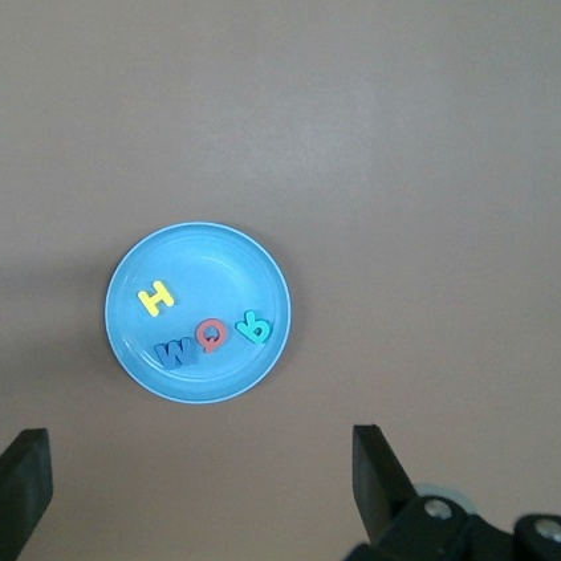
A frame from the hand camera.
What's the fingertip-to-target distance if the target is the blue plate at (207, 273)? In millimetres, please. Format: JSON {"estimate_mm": 398}
